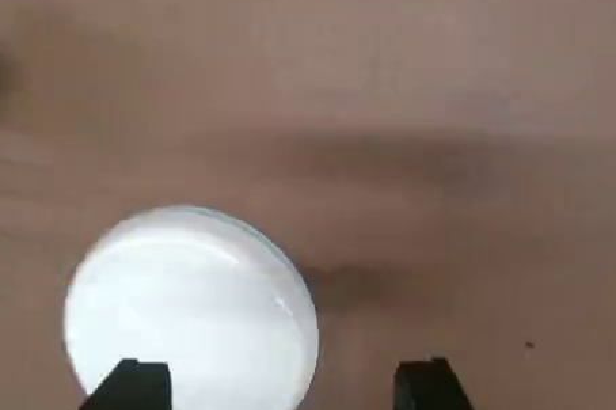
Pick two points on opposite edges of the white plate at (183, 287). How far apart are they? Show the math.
Physical size ≈ 17.1 cm
Edge pixels: (91, 251), (296, 404)
Apparent size = √((296 - 91)² + (404 - 251)²) = 256 px
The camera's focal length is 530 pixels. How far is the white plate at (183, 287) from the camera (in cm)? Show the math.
Distance from the camera = focal length × physical size / apparent size = 530 × 17.1 / 256 = 35.4 cm
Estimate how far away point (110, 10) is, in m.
0.338
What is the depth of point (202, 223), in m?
0.333
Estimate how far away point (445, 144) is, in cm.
32.4
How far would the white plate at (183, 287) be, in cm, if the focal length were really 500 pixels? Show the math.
Distance from the camera = focal length × physical size / apparent size = 500 × 17.1 / 256 = 33.4 cm
